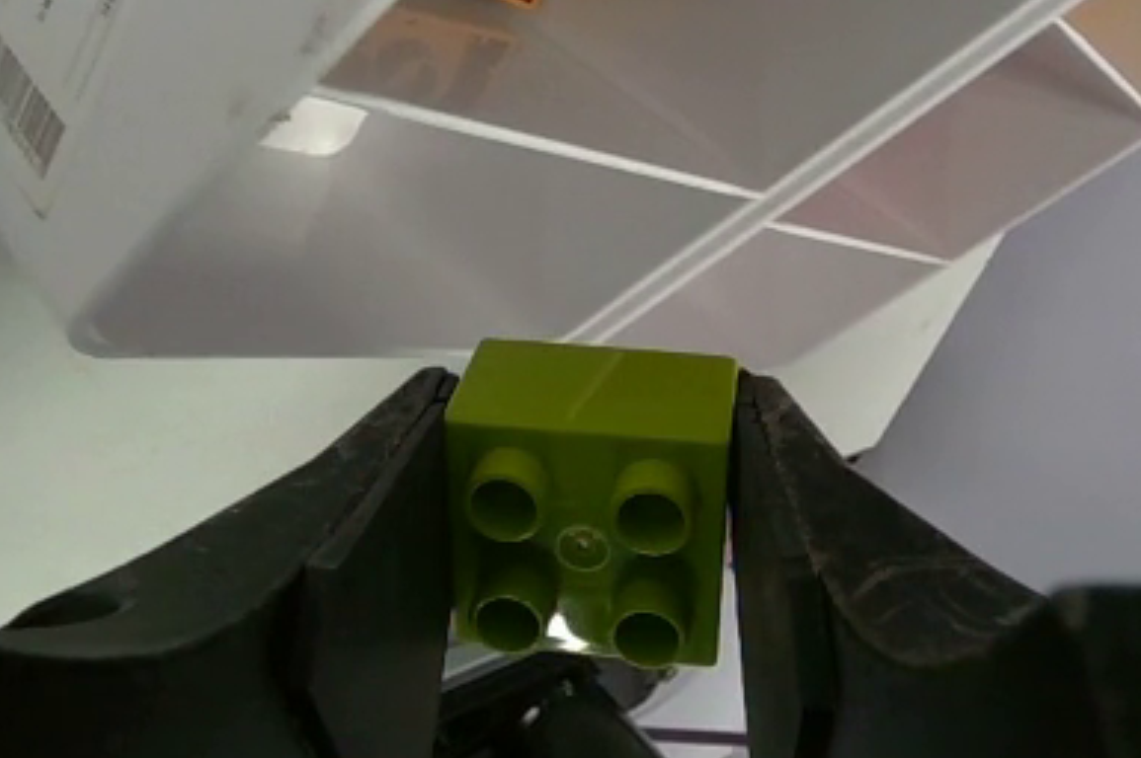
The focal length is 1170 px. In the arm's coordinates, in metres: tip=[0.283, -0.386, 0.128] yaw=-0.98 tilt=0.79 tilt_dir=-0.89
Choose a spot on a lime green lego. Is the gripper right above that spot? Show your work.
Lime green lego: at (585, 448)
Where the gripper would land: (168, 45)
Error right in the image ~ -0.013 m, after correcting for the viewing angle (in raw pixels, the point is right of the landing spot)
Error up in the image ~ 0.017 m, after correcting for the viewing angle (in raw pixels, the point is below the landing spot)
Image right, in the arm's axes = (cos(yaw), sin(yaw)) = (cos(-0.98), sin(-0.98)) = (0.557, -0.830)
Image up, in the arm's axes = (-sin(yaw), cos(yaw)) = (0.830, 0.557)
Move = error right * image right + error up * image up = -0.013 * (0.557, -0.830) + 0.017 * (0.830, 0.557) = (0.007, 0.020) m
Goal = tip + move = (0.283, -0.386) + (0.007, 0.020) = (0.290, -0.366) m
Length of the move = sqrt(0.007**2 + 0.020**2) = 0.021 m
Lined up (within 0.02 m)? 0.021 >= 0.02, so no
